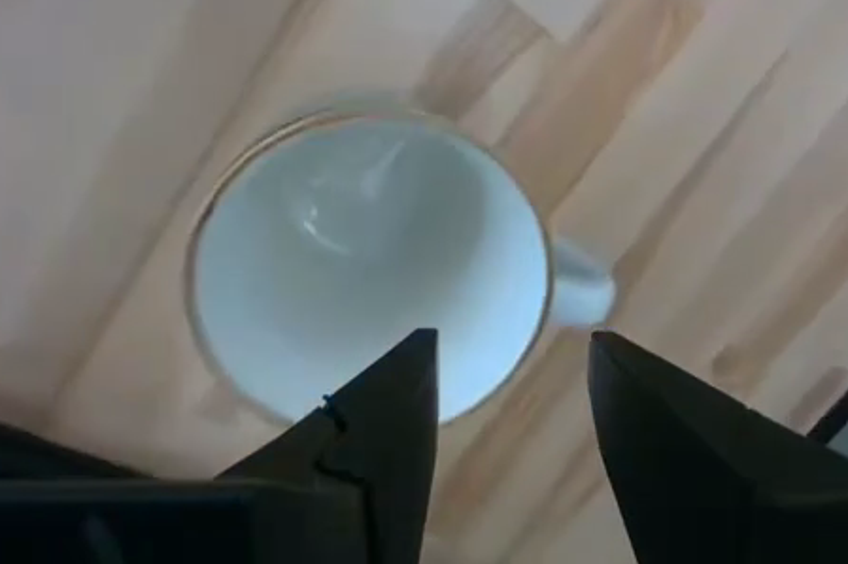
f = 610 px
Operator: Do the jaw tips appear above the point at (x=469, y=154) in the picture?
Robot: No.
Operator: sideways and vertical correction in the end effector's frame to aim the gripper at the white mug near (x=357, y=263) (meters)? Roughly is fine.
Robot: Go 0.05 m to the left and 0.03 m down.
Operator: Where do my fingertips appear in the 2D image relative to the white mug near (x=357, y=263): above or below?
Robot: In the 2D image, the fingertips are below the white mug near (x=357, y=263).
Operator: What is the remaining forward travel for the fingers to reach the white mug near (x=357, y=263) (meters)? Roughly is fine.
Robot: I'd say 0.12 m.
